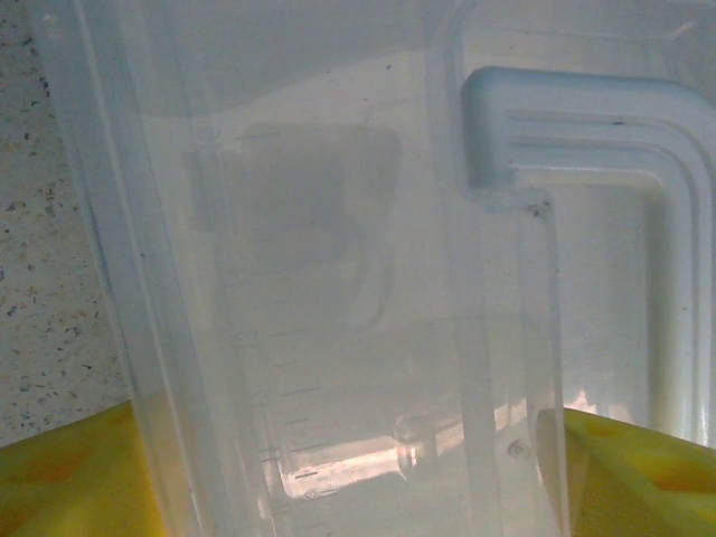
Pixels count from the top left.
Between the point at (x=245, y=411) and the point at (x=252, y=36), what's the distance?
1: 16.3 centimeters
2: 10.1 centimeters
1
What's the 3D distance the point at (x=332, y=323) to the point at (x=173, y=274)?
1: 7.4 centimeters
2: 2.0 centimeters
3: 3.8 centimeters
4: 14.3 centimeters
1
Give the depth of the point at (x=245, y=411) relative to the camera.
1: 7.1 centimeters
2: 19.9 centimeters
3: 11.9 centimeters
4: 33.4 centimeters
2
the point at (x=332, y=323) or the point at (x=252, y=36) nearer to camera
1: the point at (x=332, y=323)
2: the point at (x=252, y=36)
2
Camera-to-point at (x=162, y=274) range?
1: 34.2 centimeters
2: 9.6 centimeters
3: 18.1 centimeters
4: 64.7 centimeters
3
Please report the distance between the lens and the point at (x=173, y=274).
1: 41.0 centimeters
2: 18.3 centimeters
3: 12.2 centimeters
4: 27.4 centimeters
2
